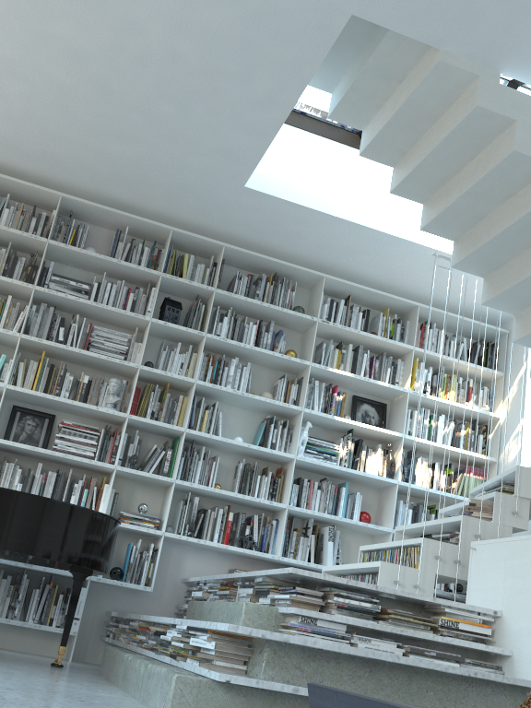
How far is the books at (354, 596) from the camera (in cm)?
389.6
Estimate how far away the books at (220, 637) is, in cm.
316.4
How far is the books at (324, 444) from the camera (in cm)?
629.6
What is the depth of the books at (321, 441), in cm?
630.7
